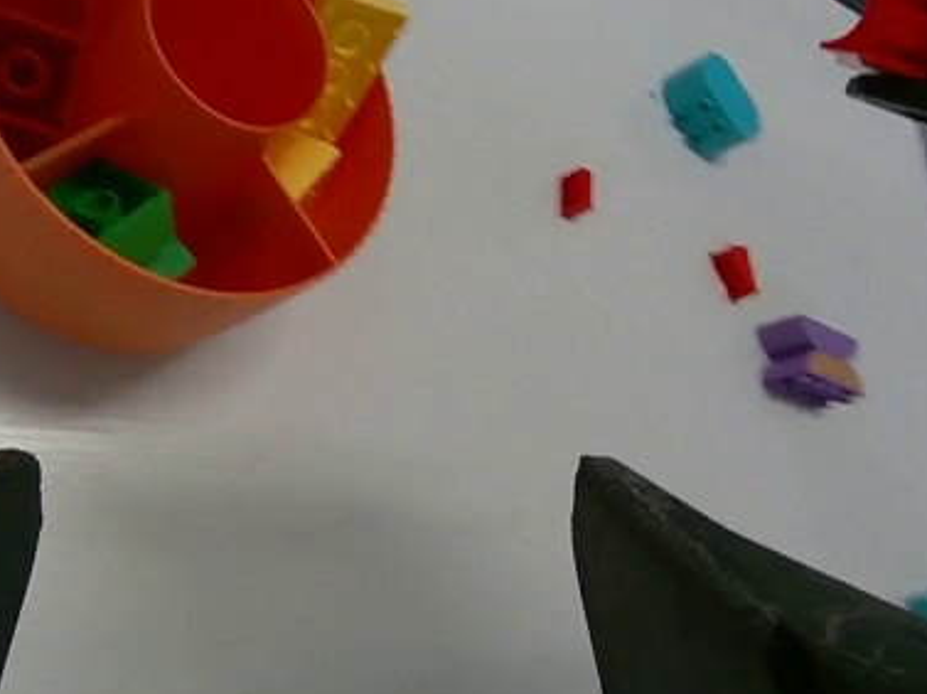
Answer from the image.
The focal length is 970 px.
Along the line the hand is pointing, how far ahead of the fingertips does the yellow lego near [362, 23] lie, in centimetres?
21.4 cm
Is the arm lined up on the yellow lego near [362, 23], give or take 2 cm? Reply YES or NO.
NO
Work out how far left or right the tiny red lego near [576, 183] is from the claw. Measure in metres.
Right: 0.136 m
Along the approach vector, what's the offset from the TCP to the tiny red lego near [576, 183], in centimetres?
33.4 cm
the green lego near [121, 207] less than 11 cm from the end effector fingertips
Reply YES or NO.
NO
